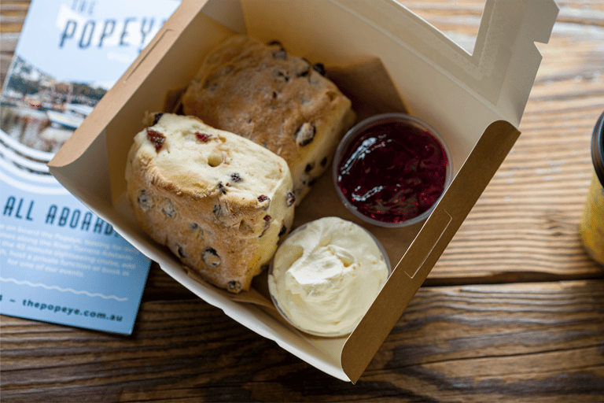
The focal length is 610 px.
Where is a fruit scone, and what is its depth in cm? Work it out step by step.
Pixel: (210, 198)
Opposite edges: (139, 132), (271, 256)
Span in the image = √((271 - 139)² + (256 - 132)²) = 181 px
Real span ≈ 9.9 cm
Depth = focal length × real span / span in the image = 610 × 9.9 / 181 = 33.4 cm
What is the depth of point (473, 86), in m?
0.333
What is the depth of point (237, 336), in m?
0.383
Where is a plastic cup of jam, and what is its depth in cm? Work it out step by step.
Pixel: (392, 170)
Opposite edges: (335, 184), (448, 156)
Span in the image = √((448 - 335)² + (184 - 156)²) = 116 px
Real span ≈ 7.0 cm
Depth = focal length × real span / span in the image = 610 × 7.0 / 116 = 36.8 cm
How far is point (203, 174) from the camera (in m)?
0.324
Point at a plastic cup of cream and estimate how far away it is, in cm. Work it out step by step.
Pixel: (328, 275)
Opposite edges: (285, 319), (370, 233)
Span in the image = √((370 - 285)² + (319 - 233)²) = 121 px
Real span ≈ 6.9 cm
Depth = focal length × real span / span in the image = 610 × 6.9 / 121 = 34.8 cm
